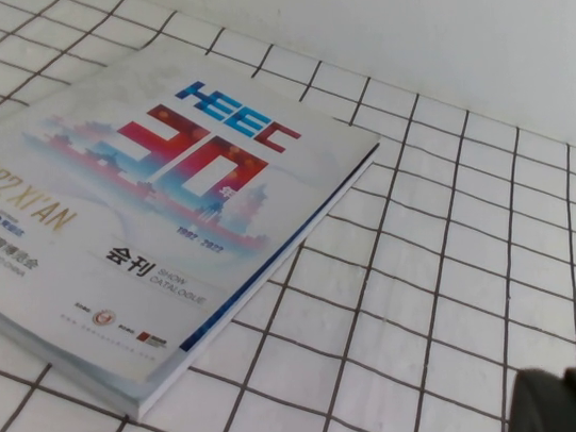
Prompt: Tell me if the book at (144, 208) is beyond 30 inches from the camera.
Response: no

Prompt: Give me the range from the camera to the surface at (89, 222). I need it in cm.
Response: around 39.6 centimeters

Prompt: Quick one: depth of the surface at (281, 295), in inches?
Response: around 15.7 inches

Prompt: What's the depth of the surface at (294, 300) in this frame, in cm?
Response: around 39.7 centimeters

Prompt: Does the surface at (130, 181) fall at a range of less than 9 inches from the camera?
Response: no

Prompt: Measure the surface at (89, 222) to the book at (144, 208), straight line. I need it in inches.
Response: around 1.4 inches

